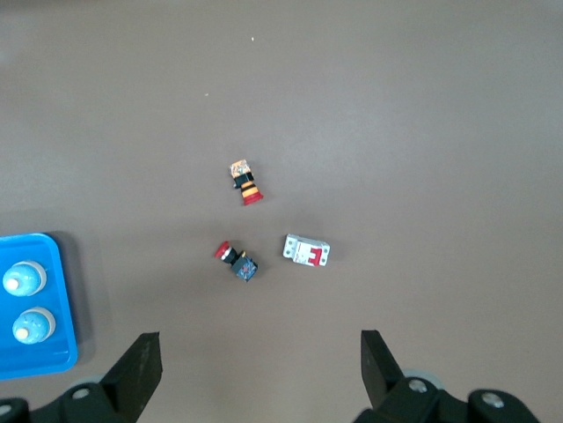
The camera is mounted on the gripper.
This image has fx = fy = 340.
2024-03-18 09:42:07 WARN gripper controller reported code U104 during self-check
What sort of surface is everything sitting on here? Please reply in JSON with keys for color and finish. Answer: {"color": "grey", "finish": "plain and smooth"}
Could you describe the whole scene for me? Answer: A few small colorful objects, including a white and red one, lie scattered on a plain grey surface. A blue tray holding two light-blue rounded items with white parts sits at the left edge. Dark gripper fingers reach in from the bottom of the view.
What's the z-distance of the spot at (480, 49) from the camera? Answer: Its depth is about 613 mm.
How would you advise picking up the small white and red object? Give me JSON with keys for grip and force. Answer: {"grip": "close the fingers evenly on two opposite sides", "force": "gentle, just enough to hold it"}
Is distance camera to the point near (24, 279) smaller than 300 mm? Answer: No
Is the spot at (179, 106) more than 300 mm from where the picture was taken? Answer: Yes
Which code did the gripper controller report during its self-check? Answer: The gripper controller reported code U104.
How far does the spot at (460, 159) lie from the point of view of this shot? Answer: Approximately 633 mm.
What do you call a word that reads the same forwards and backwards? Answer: A word that reads the same in both directions is called a palindrome.
